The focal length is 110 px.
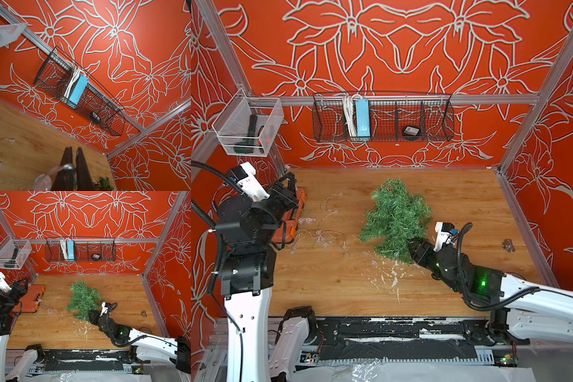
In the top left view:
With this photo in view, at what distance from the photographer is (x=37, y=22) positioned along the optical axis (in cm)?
41.4

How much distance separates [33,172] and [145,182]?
774 mm

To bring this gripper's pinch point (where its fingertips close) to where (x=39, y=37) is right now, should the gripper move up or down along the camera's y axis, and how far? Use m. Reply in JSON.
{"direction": "up", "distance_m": 0.291}

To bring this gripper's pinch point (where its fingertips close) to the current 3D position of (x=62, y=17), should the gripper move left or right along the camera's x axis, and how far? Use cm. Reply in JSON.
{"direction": "left", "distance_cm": 12.5}

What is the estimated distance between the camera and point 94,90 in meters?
0.638

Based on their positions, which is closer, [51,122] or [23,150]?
[23,150]

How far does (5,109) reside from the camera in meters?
0.506

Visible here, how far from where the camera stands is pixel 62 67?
1.676ft

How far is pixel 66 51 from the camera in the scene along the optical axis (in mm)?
508

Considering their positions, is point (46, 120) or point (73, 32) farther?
point (46, 120)

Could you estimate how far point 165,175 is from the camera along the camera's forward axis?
80.6cm

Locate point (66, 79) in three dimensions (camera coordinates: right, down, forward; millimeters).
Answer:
(-165, -84, 584)

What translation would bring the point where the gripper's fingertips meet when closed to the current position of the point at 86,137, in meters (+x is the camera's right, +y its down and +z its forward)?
(-0.066, 0.280, 0.805)

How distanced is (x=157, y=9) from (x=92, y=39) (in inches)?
12.07

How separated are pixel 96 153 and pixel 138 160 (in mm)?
329

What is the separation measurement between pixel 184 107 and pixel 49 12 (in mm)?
1057

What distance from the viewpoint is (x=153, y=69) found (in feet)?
2.316

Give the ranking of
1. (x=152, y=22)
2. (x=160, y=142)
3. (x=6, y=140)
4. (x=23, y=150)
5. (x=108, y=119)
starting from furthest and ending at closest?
(x=160, y=142) → (x=108, y=119) → (x=152, y=22) → (x=23, y=150) → (x=6, y=140)

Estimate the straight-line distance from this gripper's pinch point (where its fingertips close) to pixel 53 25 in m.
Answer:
0.509

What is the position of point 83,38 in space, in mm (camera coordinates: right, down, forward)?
(-59, -254, 505)

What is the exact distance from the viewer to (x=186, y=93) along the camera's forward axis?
89.6cm

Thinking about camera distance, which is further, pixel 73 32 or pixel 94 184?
pixel 73 32

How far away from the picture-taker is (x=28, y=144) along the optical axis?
19.82 inches

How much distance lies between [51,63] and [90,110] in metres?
0.389

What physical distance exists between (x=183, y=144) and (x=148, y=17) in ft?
2.516

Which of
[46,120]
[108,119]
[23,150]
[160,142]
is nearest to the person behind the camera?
[23,150]

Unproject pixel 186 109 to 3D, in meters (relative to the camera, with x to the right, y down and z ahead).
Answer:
(0.640, 0.094, 0.923)
